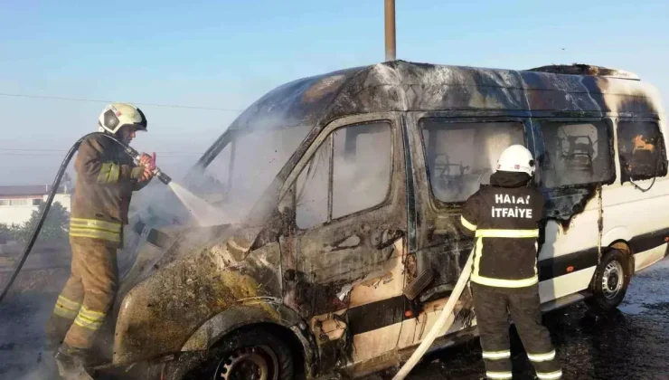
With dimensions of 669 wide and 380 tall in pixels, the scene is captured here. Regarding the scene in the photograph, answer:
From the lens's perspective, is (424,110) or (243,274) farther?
(424,110)

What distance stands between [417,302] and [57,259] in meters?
5.60

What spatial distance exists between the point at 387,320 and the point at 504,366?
93 centimetres

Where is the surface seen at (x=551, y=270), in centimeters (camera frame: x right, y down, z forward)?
(219, 81, 507)

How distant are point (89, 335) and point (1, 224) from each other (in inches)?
554

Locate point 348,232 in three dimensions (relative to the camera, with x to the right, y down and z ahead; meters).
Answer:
(0.10, 0.31, 3.73)

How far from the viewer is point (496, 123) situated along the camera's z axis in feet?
15.5

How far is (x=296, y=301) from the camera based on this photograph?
3559mm

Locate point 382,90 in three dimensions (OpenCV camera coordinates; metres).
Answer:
(0.39, -0.79, 4.03)

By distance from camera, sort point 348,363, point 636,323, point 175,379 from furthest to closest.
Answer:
point 636,323, point 348,363, point 175,379

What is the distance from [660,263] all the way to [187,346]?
9.07 m

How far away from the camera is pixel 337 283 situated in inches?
146

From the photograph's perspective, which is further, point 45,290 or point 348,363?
point 45,290

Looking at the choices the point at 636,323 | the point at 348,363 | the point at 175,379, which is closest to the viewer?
the point at 175,379

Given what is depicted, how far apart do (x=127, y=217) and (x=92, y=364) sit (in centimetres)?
124

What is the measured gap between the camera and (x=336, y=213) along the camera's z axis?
3732mm

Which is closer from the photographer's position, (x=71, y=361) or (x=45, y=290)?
(x=71, y=361)

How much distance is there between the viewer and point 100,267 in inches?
153

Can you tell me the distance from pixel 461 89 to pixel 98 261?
3.33 m

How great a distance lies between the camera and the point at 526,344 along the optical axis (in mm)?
3752

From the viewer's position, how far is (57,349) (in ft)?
13.2

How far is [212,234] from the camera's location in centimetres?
348

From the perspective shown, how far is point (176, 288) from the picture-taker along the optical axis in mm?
3252
